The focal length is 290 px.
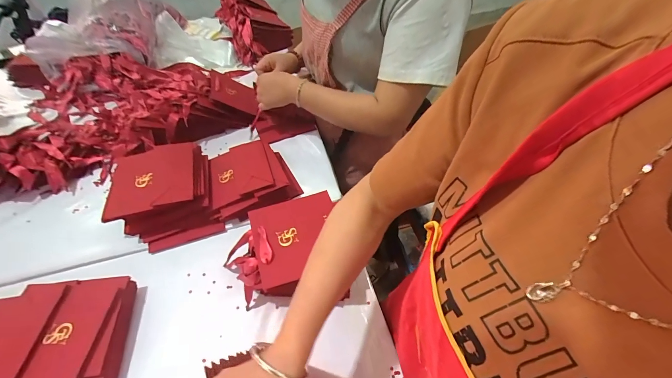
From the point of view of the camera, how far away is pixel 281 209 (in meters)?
0.492

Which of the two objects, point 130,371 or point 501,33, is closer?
point 501,33

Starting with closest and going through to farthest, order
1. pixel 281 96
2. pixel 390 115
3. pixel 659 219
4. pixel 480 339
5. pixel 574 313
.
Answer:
pixel 659 219 → pixel 574 313 → pixel 480 339 → pixel 390 115 → pixel 281 96

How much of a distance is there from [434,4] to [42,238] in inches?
33.28

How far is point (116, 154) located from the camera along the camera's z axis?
656 mm

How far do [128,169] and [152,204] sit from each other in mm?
114

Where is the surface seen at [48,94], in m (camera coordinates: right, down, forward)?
(-0.825, -0.270, 0.835)

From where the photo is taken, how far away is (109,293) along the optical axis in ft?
1.486

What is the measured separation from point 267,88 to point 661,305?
0.656 m

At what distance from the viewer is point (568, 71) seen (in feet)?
0.528

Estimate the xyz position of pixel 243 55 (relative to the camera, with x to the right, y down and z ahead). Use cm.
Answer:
(-28.7, -41.1, 90.0)

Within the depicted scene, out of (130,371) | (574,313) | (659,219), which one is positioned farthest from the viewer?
(130,371)

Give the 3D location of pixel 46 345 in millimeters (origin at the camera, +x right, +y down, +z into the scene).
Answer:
(-394, 214, 396)

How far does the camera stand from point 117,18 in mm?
813

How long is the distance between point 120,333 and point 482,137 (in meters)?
0.557

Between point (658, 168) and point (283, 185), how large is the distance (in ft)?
1.631

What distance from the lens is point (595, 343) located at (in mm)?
140

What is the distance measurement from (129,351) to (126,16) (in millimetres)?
863

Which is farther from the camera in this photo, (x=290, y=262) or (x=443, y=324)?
(x=290, y=262)

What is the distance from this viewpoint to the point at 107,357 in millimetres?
421

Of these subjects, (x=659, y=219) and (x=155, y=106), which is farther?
(x=155, y=106)

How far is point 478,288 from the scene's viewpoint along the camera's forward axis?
0.180 meters

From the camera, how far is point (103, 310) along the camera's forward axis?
439mm
